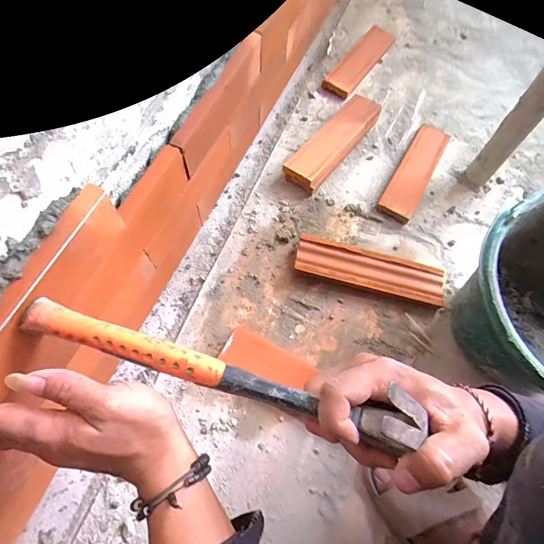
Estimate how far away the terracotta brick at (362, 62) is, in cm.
72.7
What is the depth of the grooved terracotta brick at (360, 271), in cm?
53.5
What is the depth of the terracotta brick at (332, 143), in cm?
62.1
